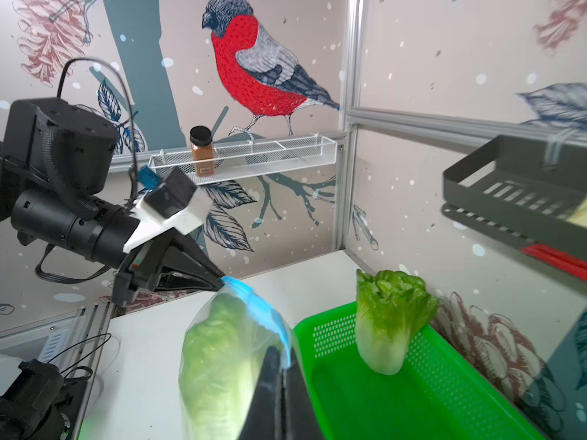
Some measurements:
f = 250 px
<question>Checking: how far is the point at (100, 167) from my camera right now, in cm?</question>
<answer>The z-distance from the camera to the point at (100, 167) is 22.3 centimeters.</answer>
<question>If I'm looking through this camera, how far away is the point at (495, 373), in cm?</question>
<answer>Seen from the camera, the point at (495, 373) lies at a depth of 51.7 centimeters.</answer>
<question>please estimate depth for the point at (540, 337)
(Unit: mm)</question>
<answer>The z-distance from the camera to the point at (540, 337) is 452 millimeters.</answer>
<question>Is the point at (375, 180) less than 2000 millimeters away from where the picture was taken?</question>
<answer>yep</answer>
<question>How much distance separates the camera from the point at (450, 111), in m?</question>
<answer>The point at (450, 111) sits 0.500 meters from the camera.</answer>
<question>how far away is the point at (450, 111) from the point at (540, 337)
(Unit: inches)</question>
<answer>The segment joining the point at (540, 337) and the point at (450, 111) has a length of 15.9 inches.</answer>
